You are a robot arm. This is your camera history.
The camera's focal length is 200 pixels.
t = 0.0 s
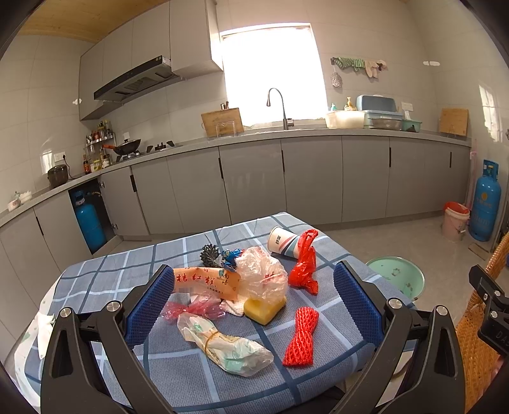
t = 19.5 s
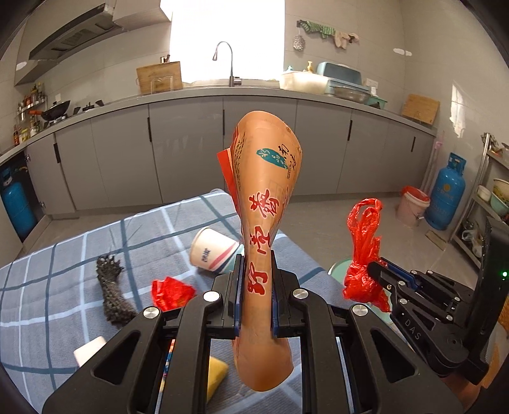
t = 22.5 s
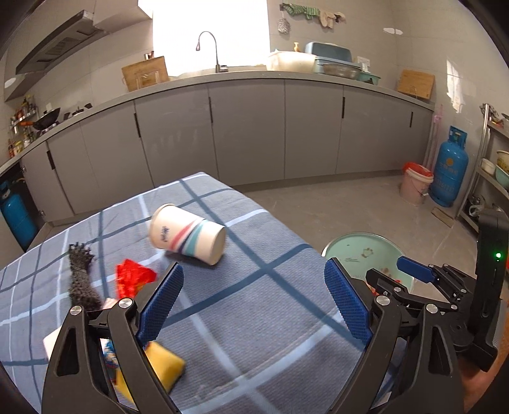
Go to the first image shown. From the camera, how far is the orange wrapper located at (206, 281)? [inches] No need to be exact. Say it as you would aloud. thirteen inches
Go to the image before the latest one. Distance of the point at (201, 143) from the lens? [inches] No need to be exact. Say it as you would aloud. forty-two inches
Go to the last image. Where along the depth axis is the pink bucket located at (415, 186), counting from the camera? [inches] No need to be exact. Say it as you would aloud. forty-one inches
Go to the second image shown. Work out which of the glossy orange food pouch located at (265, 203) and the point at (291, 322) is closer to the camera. the point at (291, 322)
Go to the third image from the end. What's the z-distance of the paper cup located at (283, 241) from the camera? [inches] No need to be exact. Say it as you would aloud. eighteen inches
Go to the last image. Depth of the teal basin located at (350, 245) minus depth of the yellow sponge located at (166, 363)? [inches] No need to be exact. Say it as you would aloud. twelve inches
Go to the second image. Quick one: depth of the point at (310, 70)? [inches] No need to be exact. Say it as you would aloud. forty-seven inches
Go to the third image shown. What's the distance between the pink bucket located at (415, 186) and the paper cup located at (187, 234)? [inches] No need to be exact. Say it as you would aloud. fifty-nine inches
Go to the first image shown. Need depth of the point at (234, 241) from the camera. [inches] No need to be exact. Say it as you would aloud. twenty-two inches
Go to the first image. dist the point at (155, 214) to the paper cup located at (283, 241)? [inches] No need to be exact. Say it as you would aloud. fifty-seven inches
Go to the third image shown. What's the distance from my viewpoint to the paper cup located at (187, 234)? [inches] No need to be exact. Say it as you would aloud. nine inches
